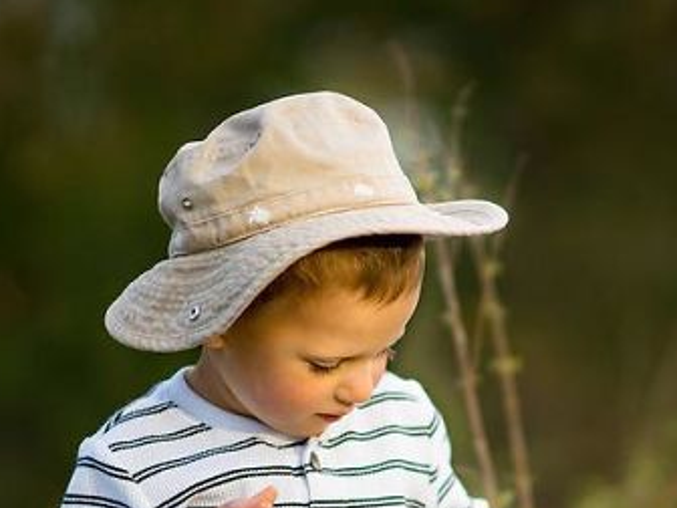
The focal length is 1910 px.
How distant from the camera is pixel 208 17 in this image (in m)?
11.0

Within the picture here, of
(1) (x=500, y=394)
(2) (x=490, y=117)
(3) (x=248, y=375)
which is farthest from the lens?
(2) (x=490, y=117)

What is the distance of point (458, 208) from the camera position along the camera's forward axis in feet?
10.3

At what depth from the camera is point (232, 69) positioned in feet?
35.4

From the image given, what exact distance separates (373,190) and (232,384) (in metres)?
0.37

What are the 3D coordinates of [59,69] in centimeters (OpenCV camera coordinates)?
(-149, -98, 1055)

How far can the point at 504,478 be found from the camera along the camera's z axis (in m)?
5.89

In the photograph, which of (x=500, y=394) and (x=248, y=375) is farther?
(x=500, y=394)

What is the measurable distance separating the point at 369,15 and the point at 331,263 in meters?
8.46

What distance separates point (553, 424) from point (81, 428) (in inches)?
103

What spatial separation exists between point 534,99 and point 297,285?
336 inches

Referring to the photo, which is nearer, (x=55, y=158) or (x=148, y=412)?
(x=148, y=412)

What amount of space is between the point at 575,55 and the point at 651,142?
689 millimetres

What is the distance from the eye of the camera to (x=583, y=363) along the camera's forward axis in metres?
10.7

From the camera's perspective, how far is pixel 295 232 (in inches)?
111

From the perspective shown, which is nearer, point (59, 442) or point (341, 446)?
point (341, 446)

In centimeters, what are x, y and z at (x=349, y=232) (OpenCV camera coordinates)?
(2, -3, 279)

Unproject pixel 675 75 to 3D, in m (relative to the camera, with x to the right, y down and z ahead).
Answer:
(2.04, -1.08, 11.51)

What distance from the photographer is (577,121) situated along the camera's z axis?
11.2m

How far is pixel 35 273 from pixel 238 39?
1848 mm

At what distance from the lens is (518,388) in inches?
412

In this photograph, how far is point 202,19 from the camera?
10.9m

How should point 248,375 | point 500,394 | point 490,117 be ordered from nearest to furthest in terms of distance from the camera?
1. point 248,375
2. point 500,394
3. point 490,117
